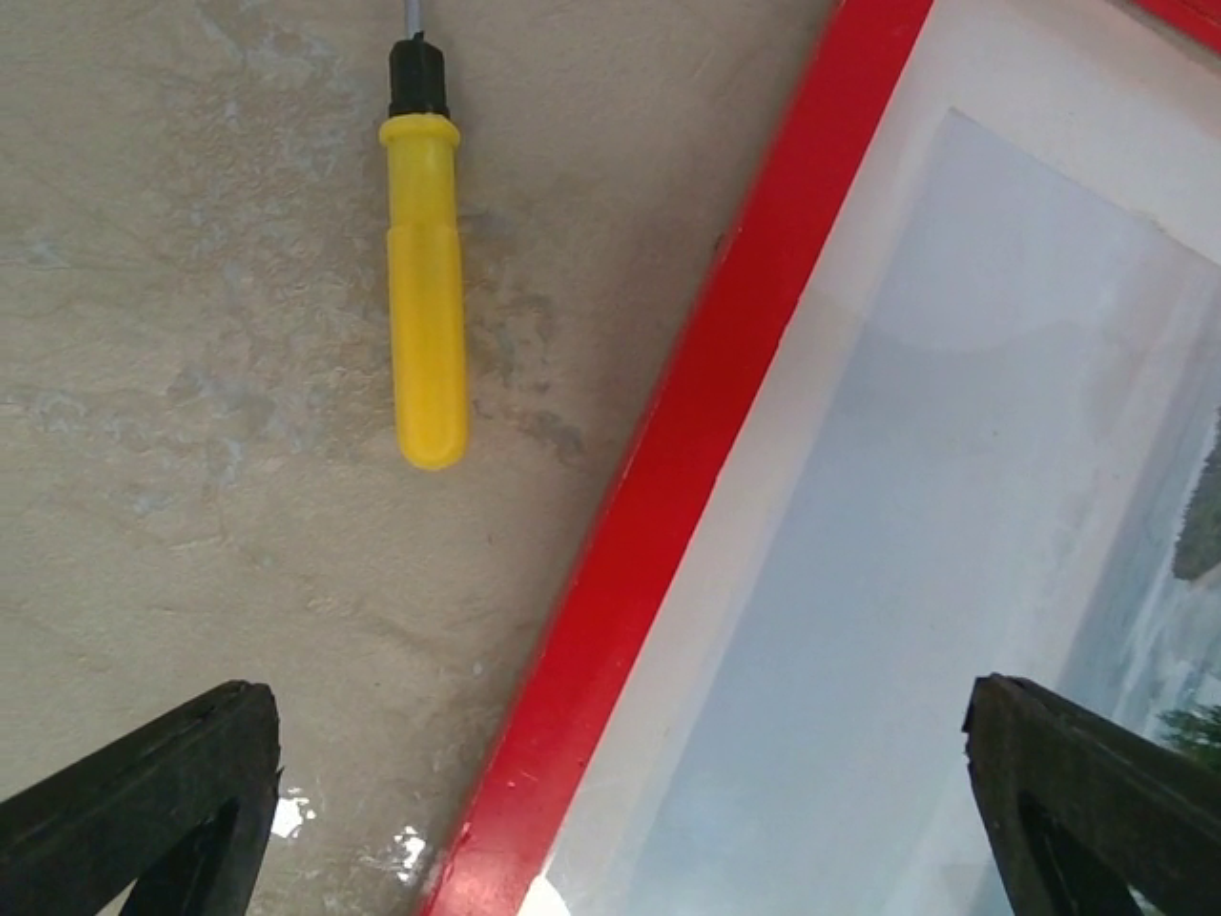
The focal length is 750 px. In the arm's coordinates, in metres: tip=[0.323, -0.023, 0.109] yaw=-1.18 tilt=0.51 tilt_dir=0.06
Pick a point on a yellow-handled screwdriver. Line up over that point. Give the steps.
Yellow-handled screwdriver: pixel (416, 134)
Going straight down, the gripper lands at: (559, 609)
Offset right in the picture: about -0.033 m
Offset up in the picture: about 0.111 m
Picture right, in the arm's axes = (cos(yaw), sin(yaw)) = (cos(-1.18), sin(-1.18)) = (0.381, -0.925)
Picture up, in the arm's axes = (-sin(yaw), cos(yaw)) = (0.925, 0.381)
Move = offset right * picture right + offset up * picture up = -0.033 * (0.381, -0.925) + 0.111 * (0.925, 0.381) = (0.090, 0.073) m
Goal = tip + move = (0.323, -0.023) + (0.090, 0.073) = (0.413, 0.050) m
Distance to move = sqrt(0.090^2 + 0.073^2) = 0.116 m
Already lined up (within 0.02 m)? 0.116 >= 0.02, so no
